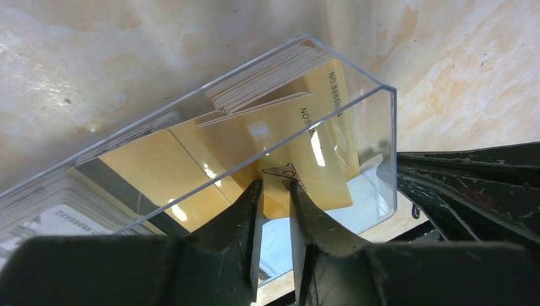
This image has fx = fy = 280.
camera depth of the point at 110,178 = 0.136 m
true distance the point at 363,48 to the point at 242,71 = 0.071 m
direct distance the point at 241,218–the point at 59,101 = 0.096 m
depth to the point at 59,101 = 0.117 m
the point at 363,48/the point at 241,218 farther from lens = The point at 363,48
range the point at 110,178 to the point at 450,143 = 0.274 m
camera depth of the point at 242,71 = 0.136 m
